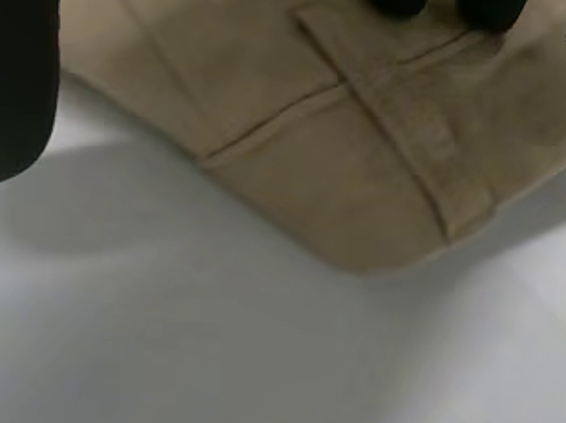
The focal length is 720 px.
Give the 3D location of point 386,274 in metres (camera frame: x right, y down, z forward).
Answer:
(0.022, 0.013, 0.153)

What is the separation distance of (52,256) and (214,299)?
31 mm

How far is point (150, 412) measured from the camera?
0.417 ft

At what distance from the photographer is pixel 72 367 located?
12.8 cm

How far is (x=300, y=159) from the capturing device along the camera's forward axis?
15.6 cm

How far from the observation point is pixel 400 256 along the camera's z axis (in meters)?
0.154

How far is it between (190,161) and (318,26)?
0.135ft

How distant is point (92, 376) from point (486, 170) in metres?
0.091

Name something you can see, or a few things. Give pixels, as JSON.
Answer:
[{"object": "waistband", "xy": [377, 103]}]

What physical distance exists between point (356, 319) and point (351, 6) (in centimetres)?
6.9

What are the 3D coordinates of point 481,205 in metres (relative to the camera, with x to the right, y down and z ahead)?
(0.044, -0.001, 0.156)

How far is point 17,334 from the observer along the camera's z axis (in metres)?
0.128

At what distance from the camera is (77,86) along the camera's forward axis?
6.20 inches

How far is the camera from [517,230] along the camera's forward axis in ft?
0.593

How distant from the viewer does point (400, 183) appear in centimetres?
15.5

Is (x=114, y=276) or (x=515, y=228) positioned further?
(x=515, y=228)
